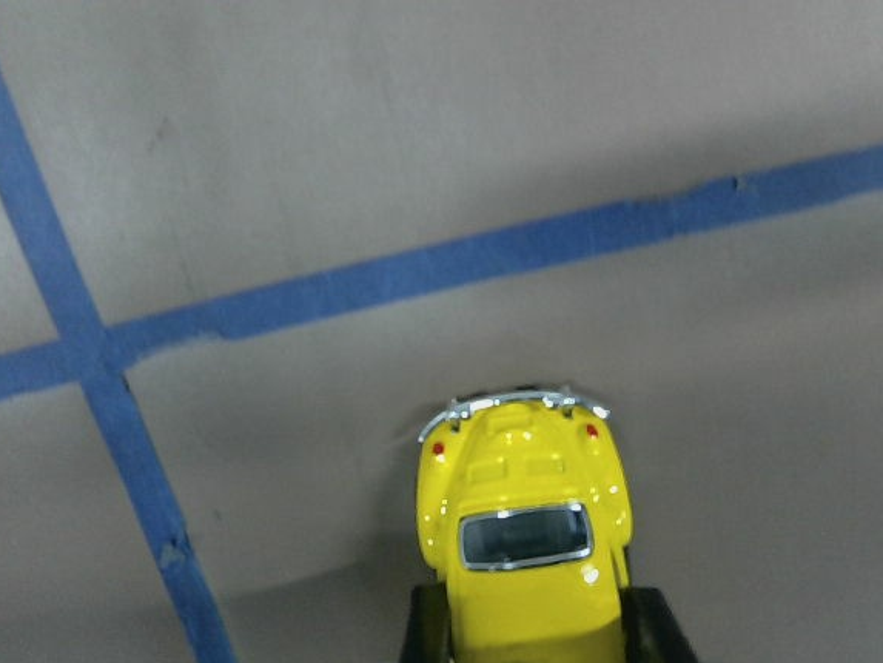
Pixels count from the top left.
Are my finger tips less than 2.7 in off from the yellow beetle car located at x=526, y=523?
Yes.
